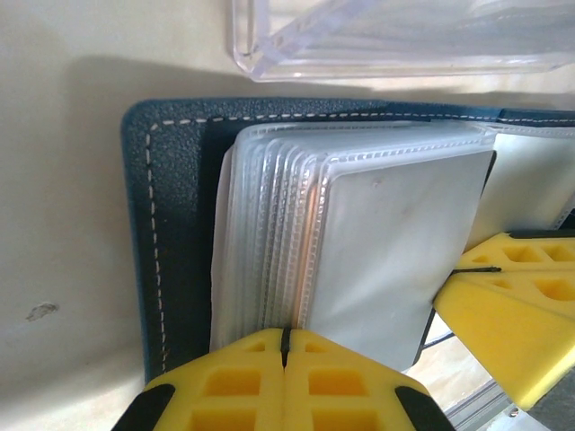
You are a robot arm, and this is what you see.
Is the card holder seen at (175, 225) nearer to the point the photo was taken from than the point at (482, 101)? (Y/N) -> Y
Is the point at (120, 326) nearer to the point the photo was taken from than the point at (145, 58)? (Y/N) -> N
What depth would a depth sensor at the camera report for the point at (259, 286)? Tell me briefly. -> The camera is 3.2 inches from the point at (259, 286).
